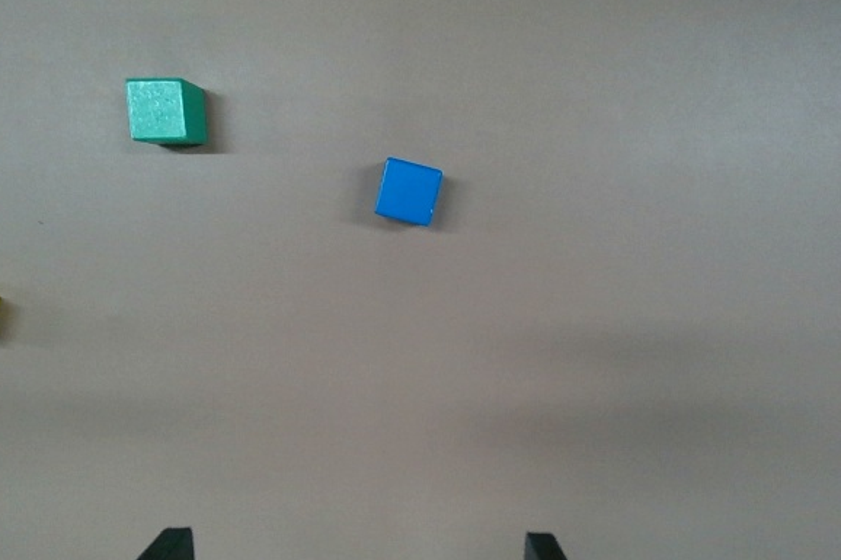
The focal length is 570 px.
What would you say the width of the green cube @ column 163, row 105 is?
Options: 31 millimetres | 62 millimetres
62 millimetres
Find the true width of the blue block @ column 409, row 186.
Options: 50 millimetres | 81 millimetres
50 millimetres
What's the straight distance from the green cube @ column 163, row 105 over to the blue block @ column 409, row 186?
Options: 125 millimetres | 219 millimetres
219 millimetres
